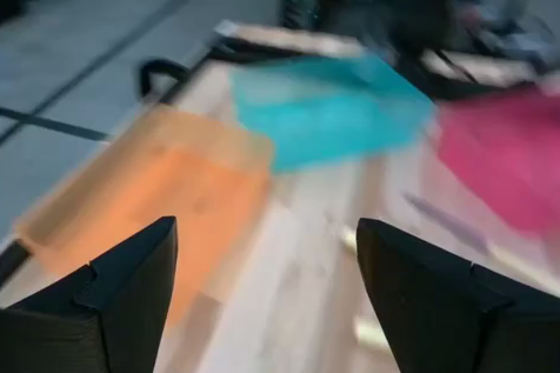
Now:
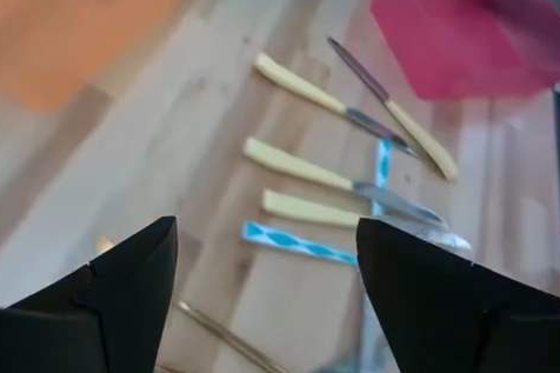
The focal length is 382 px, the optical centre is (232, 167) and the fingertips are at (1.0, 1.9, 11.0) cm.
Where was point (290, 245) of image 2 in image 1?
out of view
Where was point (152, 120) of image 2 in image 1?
[260, 318]
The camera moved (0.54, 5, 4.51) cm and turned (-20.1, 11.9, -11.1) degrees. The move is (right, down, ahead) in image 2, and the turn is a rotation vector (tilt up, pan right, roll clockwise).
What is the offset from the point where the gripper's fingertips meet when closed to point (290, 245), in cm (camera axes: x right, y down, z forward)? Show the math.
In image 1: out of view, so can't triangulate
Estimated depth ≈ 31.8 cm
Right of the camera = (x − centre x) × depth / focal length = (290 − 232) × 31.8 / 382 = 4.8 cm
Down from the camera = (y − centre y) × depth / focal length = (245 − 167) × 31.8 / 382 = 6.5 cm
Offset = (right, down, depth) − fingertips = (4.8, 6.5, 31.8) − (1.0, 1.9, 11.0) = (3.8, 4.6, 20.8) cm
Between the fingers? no
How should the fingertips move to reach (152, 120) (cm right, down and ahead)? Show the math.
In image 1: (260, 318)
Lens distortion: small
Without the rotation = (260, 318) rotated by (20.1, -11.9, 11.1) degrees = (165, 173)
Shift in y = 173 − 120 = 53 px
Pixels from centre = 173 − 167 = 6 px
Depth = (focal length × move down − pixels from centre × move ahead) / shift = (382 × 5 − 6 × 4.51) / 53 = (1910 − 27.06) / 53 = 1882.94 / 53 = 35.5 cm
Right of the camera = (x − centre x) × depth / focal length = (152 − 232) × 35.5 / 382 = -7.4 cm
Down from the camera = (y − centre y) × depth / focal length = (120 − 167) × 35.5 / 382 = -4.4 cm
Offset = (right, down, depth) − fingertips = (-7.4, -4.4, 35.5) − (1.0, 1.9, 11.0) = (-8.4, -6.3, 24.5) cm
Between the fingers? no
